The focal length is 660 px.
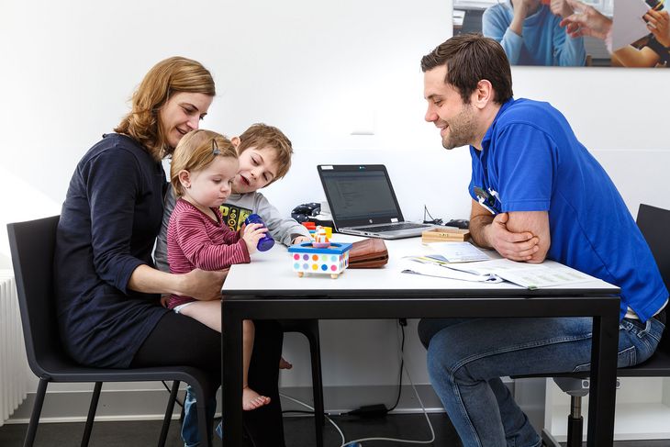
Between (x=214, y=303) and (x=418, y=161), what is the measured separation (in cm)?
133

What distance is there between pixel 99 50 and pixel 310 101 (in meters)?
0.87

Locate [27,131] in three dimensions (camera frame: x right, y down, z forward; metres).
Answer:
(-1.23, -0.37, 2.65)

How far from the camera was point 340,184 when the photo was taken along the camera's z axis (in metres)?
2.62

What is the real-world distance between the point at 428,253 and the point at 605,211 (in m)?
0.47

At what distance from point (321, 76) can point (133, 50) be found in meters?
0.76

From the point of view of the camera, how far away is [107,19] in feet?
8.70

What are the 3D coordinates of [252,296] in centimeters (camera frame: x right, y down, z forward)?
(-16, 14, 131)

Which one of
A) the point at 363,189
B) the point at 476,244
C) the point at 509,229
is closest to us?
the point at 509,229

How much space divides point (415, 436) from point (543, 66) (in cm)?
162

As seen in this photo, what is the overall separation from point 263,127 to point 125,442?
1.31 m

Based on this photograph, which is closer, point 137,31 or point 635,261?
point 635,261

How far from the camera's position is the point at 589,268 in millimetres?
1754

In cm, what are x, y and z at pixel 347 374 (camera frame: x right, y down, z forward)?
(5, 65, 287)

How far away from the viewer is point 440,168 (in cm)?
283

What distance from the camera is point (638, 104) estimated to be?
9.44 ft

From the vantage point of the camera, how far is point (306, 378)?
112 inches

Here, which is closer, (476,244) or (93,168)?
(93,168)

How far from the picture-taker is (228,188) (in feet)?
6.00

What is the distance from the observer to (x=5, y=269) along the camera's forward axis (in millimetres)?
2682

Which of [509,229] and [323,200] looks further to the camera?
[323,200]

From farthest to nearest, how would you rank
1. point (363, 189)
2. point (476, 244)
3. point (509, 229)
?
point (363, 189), point (476, 244), point (509, 229)

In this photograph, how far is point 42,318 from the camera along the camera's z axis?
1.71m
